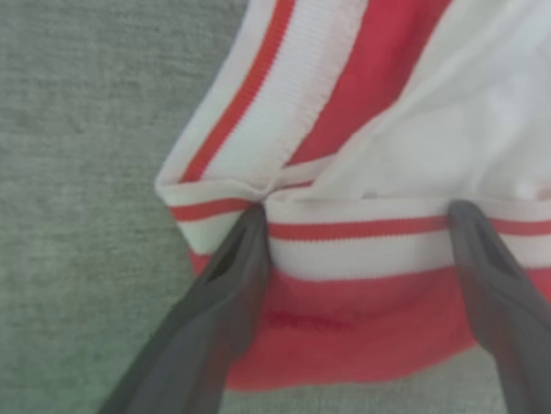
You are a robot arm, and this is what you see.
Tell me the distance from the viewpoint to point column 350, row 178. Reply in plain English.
Along the camera's viewing axis, point column 350, row 178 is 96 mm out.
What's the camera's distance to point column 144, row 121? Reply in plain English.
The distance between the lens and point column 144, row 121 is 93 mm.
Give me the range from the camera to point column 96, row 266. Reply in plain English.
Judging by eye, point column 96, row 266 is 99 mm from the camera.
